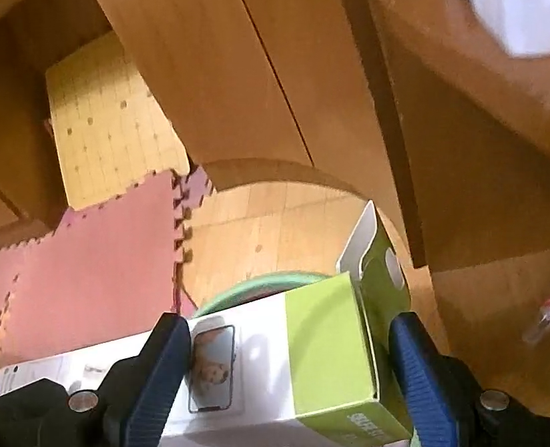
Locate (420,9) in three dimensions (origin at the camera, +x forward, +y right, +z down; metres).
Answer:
(0.165, 0.067, -0.099)

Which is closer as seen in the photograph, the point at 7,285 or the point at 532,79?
the point at 532,79

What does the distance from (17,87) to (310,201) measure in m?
0.990

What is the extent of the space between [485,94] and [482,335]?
0.340m

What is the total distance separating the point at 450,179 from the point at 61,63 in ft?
3.945

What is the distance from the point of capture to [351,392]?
0.100 meters

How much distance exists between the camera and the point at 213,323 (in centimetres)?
13.3

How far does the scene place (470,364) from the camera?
37.5 centimetres

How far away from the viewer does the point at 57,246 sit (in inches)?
42.02

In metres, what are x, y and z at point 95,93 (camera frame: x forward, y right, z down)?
(1.069, -0.518, -0.373)

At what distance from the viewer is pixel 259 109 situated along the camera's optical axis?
65.4cm

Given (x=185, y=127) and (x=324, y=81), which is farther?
(x=185, y=127)

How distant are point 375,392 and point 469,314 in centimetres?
36.8

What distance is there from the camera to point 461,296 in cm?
42.6

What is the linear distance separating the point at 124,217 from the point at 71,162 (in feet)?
1.042

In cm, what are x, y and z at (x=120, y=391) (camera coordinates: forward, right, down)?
(8.3, -3.5, 3.8)

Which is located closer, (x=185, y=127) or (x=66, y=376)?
(x=66, y=376)

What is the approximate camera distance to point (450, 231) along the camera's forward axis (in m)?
0.405

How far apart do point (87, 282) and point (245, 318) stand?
0.890 metres

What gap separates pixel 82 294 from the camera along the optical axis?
88.0 cm

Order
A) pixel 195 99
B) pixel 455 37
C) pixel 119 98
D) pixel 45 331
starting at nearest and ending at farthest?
1. pixel 455 37
2. pixel 195 99
3. pixel 45 331
4. pixel 119 98

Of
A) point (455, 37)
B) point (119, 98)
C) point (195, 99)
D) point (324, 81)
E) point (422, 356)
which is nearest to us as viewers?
point (422, 356)

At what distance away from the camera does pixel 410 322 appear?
0.109m
